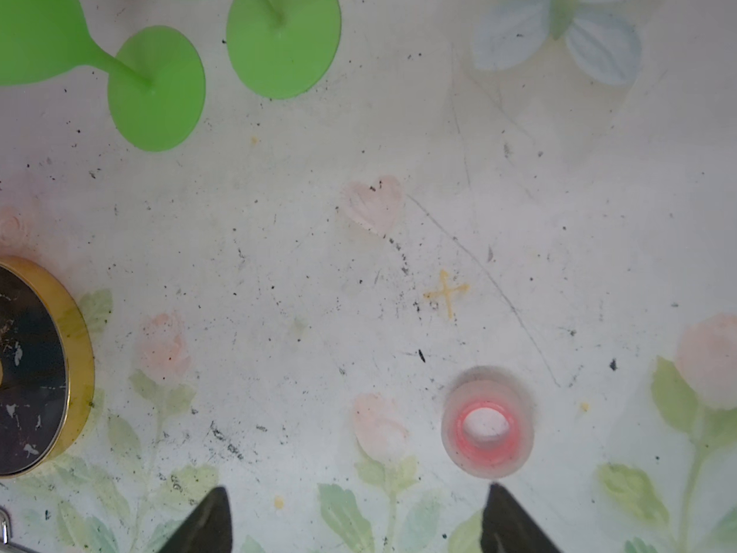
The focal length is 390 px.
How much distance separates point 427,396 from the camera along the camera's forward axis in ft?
0.786

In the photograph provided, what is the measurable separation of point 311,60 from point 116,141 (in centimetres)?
14.8

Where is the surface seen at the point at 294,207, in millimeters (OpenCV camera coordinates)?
(-48, -40, 249)

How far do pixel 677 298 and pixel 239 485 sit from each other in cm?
28.6

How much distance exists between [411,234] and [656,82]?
0.469ft

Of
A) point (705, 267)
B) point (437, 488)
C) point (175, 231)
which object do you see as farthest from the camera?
point (175, 231)

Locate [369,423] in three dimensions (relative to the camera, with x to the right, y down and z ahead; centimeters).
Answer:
(0.0, 8.7, 24.8)

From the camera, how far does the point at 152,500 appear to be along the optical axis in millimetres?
282

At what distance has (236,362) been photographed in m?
0.263

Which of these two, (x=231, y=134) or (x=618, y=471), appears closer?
(x=618, y=471)

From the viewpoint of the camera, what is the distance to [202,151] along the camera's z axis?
0.259 m

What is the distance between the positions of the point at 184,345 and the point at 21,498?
0.201 m

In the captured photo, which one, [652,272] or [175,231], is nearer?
[652,272]

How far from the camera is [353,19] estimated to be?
9.26 inches

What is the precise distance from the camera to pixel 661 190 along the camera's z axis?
21.0cm

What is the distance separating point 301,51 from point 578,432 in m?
0.265

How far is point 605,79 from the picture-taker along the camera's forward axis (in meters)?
0.212

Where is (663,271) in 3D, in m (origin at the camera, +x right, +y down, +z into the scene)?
(0.154, -0.002, 0.212)

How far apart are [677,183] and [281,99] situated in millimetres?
225

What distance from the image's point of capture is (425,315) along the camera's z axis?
0.237m

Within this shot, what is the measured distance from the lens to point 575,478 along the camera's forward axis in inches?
8.91

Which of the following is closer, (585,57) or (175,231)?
(585,57)

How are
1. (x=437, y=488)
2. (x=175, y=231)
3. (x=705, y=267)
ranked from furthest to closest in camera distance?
(x=175, y=231)
(x=437, y=488)
(x=705, y=267)
